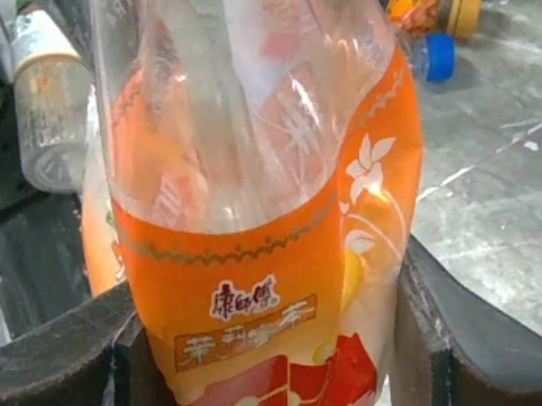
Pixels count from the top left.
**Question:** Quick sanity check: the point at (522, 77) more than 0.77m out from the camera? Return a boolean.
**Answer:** False

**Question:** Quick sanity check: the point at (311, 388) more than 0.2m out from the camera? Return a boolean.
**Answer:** False

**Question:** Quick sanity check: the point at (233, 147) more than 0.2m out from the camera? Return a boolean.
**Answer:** False

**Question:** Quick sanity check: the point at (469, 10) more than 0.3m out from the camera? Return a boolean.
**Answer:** True

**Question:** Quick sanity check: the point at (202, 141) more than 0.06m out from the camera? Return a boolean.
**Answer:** True

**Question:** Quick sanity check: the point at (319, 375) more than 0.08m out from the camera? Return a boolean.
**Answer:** True

